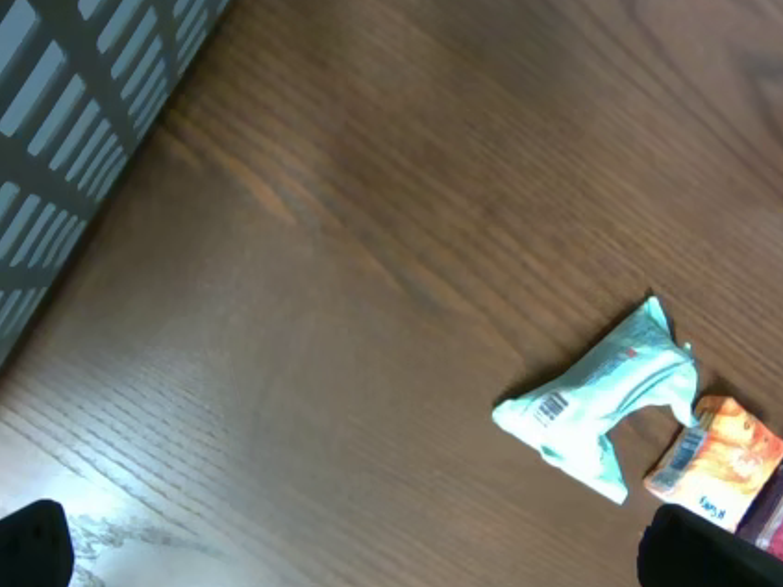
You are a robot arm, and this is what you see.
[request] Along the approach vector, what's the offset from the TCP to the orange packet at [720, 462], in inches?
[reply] 8.5 inches
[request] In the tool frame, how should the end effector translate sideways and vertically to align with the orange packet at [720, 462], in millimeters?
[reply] right: 222 millimeters; down: 160 millimeters
